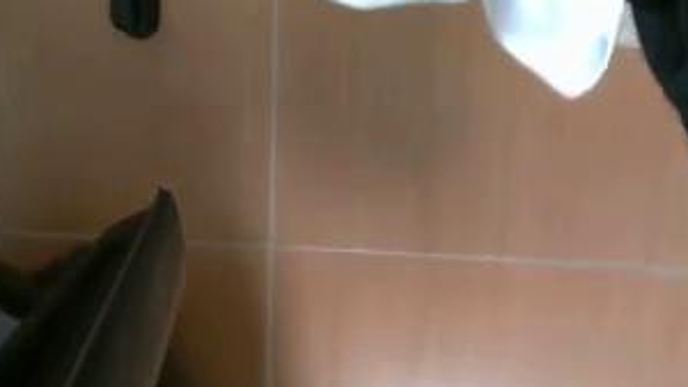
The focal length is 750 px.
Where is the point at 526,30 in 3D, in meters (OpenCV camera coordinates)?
(0.111, -0.098, 0.454)

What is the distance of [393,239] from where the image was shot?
73.7cm

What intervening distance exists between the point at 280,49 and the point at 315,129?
8.4 centimetres

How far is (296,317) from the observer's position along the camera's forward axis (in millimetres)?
758

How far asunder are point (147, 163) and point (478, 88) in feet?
1.119

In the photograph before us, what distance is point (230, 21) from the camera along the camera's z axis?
29.79 inches

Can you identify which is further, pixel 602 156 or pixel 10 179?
pixel 10 179

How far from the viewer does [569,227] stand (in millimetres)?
708

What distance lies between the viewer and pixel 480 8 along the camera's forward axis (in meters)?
0.714

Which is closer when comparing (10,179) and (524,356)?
(524,356)

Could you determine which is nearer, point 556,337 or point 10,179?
point 556,337

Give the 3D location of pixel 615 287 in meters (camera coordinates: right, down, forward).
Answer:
(0.265, 0.091, 0.702)

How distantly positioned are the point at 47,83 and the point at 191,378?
33.8 centimetres

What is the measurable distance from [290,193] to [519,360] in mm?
283

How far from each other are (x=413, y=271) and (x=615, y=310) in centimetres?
20.1

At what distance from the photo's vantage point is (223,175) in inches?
30.17

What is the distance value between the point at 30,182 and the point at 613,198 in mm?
595

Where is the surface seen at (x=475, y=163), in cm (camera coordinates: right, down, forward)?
(12.9, -2.8, 72.0)

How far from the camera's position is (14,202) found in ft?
2.668

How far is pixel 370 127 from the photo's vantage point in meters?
0.737

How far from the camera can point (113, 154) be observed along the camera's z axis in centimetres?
78.8
